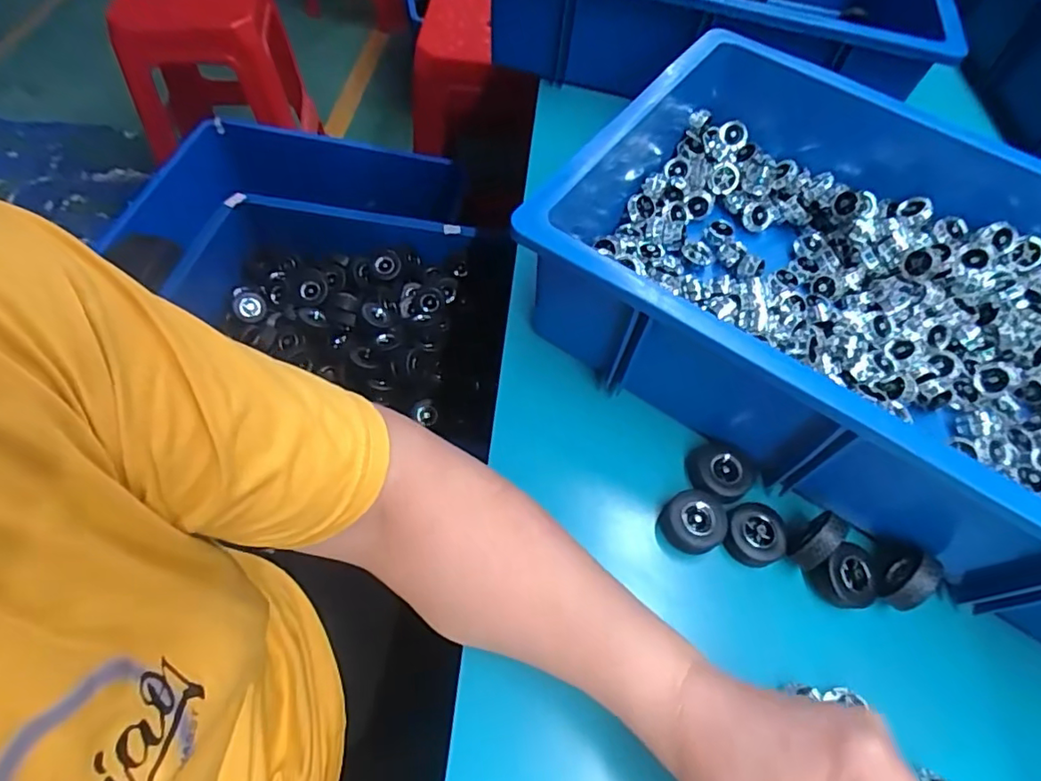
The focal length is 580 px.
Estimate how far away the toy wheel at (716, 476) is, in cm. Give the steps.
Edges: (687, 454), (751, 487)
Real size ≈ 4.7 cm
Size in the image = √((751 - 687)² + (487 - 454)²) = 72 px
Distance = focal length · real size / size in the image = 580 · 4.7 / 72 = 37.9 cm
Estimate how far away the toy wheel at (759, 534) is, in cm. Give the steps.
Edges: (755, 502), (755, 566)
Real size ≈ 4.0 cm
Size in the image = 566 - 502 = 64 px
Distance = focal length · real size / size in the image = 580 · 4.0 / 64 = 36.2 cm
